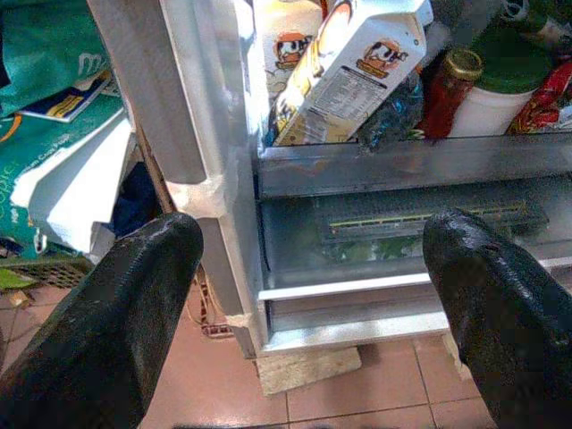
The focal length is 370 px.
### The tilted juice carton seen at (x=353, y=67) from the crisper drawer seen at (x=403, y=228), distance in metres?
0.238 metres.

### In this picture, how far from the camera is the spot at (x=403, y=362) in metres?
0.734 metres.

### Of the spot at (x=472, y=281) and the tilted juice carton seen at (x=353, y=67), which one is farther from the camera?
The tilted juice carton seen at (x=353, y=67).

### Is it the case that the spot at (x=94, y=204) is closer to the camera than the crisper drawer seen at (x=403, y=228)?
Yes.

